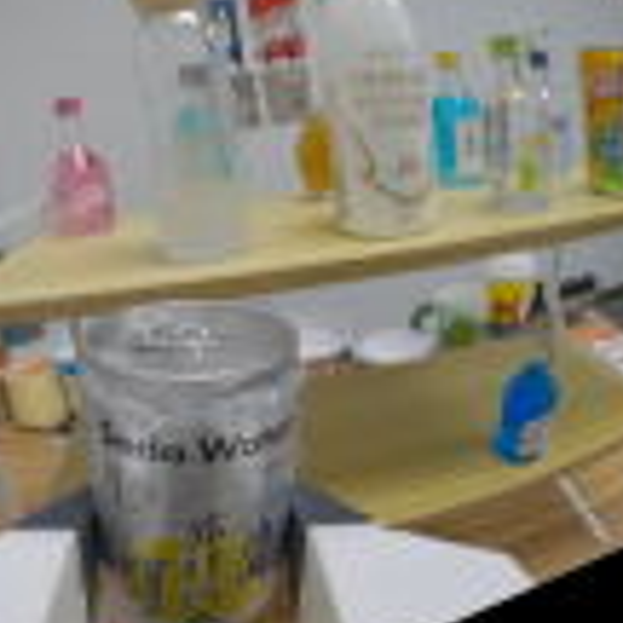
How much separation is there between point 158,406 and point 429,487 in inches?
10.61

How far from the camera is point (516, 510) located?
1.541 ft

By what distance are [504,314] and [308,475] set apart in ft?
1.804

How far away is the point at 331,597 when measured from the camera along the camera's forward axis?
7.6 centimetres

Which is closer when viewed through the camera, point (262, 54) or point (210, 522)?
point (210, 522)

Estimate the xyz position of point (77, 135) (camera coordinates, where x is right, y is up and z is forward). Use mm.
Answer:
(-159, 122, 307)

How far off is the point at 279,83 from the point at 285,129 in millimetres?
190

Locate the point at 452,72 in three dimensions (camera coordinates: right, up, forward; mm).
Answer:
(111, 164, 325)

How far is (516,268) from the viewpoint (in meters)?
0.747

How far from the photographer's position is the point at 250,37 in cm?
178.6

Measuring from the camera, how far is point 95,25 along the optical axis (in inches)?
64.49

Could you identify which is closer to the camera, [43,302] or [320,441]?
[43,302]

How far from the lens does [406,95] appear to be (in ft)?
0.697

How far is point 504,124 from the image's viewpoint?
0.241m

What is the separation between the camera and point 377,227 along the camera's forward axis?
23.5 centimetres

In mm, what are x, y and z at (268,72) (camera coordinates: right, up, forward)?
(-138, 946, 1848)

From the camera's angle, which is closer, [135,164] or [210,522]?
[210,522]

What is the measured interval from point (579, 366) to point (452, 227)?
26.8 cm

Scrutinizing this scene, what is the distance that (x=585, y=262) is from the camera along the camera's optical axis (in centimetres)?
249.1

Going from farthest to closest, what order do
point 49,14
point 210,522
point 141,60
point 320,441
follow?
point 49,14, point 320,441, point 141,60, point 210,522

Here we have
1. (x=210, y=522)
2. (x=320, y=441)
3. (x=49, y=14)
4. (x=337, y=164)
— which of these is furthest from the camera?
(x=49, y=14)

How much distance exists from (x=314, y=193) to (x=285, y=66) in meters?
1.757

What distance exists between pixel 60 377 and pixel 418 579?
0.678 metres
